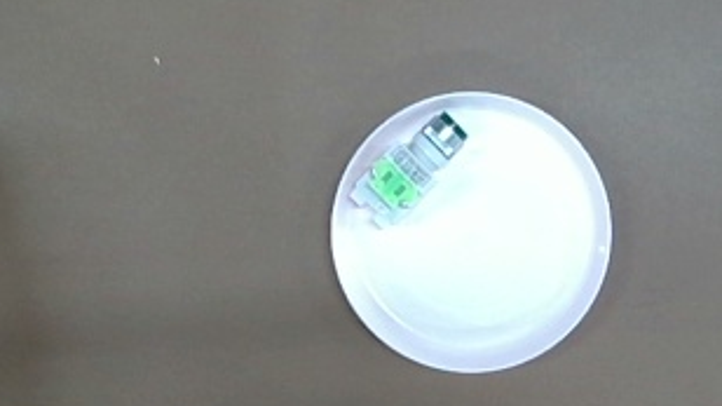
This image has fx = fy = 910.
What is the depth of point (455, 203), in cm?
61.0
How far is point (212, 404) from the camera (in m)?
0.632
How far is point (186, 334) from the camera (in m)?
0.627
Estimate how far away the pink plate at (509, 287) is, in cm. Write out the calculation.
True span ≈ 18.6 cm
Opposite edges: (472, 92), (472, 374)
Span in the image = 374 - 92 = 282 px
Depth = focal length × true span / span in the image = 910 × 18.6 / 282 = 60.0 cm
